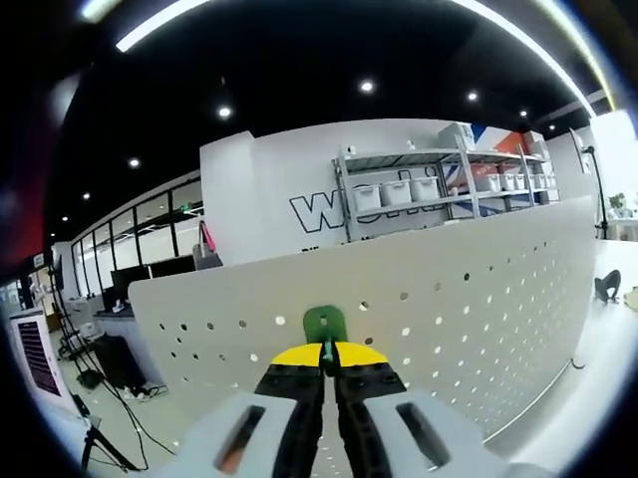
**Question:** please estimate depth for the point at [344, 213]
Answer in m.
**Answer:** 2.53 metres

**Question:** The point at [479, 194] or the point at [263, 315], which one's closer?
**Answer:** the point at [263, 315]

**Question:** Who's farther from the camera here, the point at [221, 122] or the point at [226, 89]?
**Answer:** the point at [221, 122]

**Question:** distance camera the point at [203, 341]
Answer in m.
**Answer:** 0.12 metres

